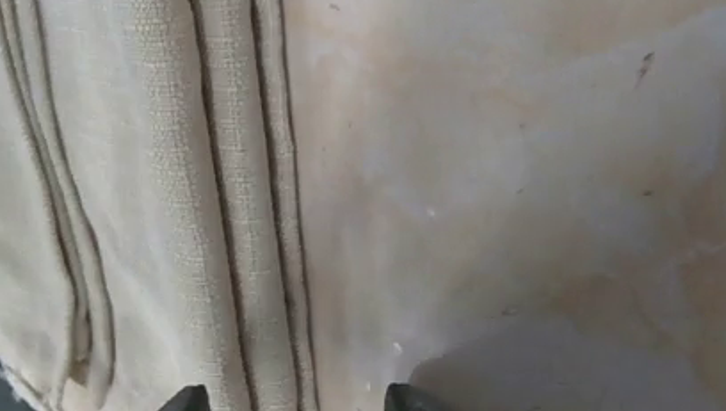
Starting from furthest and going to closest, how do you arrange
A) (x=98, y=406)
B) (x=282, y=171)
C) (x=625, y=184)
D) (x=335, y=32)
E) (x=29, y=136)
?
(x=98, y=406)
(x=29, y=136)
(x=282, y=171)
(x=335, y=32)
(x=625, y=184)

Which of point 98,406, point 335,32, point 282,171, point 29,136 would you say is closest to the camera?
point 335,32

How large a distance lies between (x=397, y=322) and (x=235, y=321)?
0.044 meters

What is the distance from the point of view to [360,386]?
157 mm

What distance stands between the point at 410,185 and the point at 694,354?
0.168ft

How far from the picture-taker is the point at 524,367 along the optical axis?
0.406 ft

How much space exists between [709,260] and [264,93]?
0.283ft

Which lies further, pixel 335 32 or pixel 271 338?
pixel 271 338

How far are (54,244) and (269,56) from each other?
0.124 meters

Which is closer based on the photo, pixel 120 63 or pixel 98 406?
pixel 120 63

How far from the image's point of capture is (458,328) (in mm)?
132

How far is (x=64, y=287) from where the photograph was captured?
0.779 ft

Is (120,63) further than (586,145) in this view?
Yes

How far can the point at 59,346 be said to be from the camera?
10.06 inches

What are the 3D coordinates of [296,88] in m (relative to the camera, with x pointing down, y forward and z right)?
(-0.021, 0.145, -0.013)

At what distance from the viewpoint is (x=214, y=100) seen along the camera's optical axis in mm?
154

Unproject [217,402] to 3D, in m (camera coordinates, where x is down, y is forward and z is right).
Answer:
(0.046, 0.174, -0.034)

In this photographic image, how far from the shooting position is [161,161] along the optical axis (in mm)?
159

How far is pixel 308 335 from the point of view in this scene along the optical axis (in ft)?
0.541

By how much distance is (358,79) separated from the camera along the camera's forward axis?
0.132 meters

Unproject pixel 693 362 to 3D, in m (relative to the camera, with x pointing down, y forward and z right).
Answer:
(0.021, 0.103, 0.044)

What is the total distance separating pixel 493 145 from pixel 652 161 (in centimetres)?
2.4

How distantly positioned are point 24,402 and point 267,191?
25.8 cm
